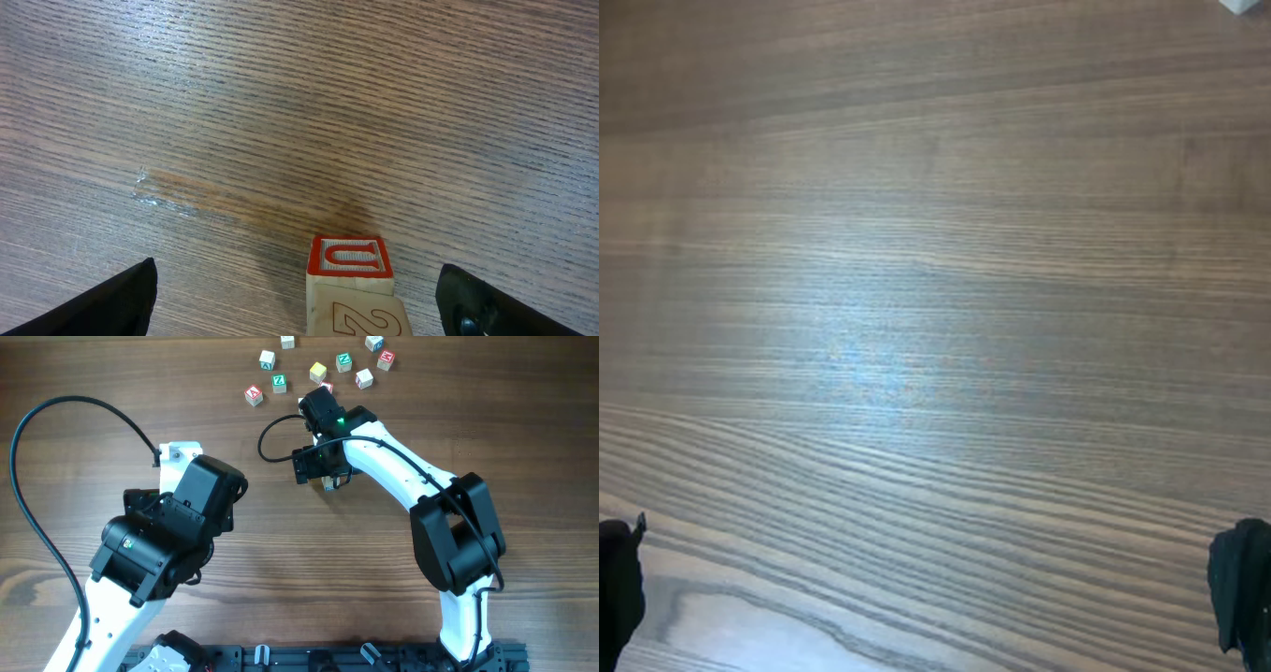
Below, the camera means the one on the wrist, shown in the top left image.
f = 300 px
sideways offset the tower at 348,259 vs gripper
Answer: right: 2.0 centimeters
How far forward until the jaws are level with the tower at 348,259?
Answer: 1.8 centimeters
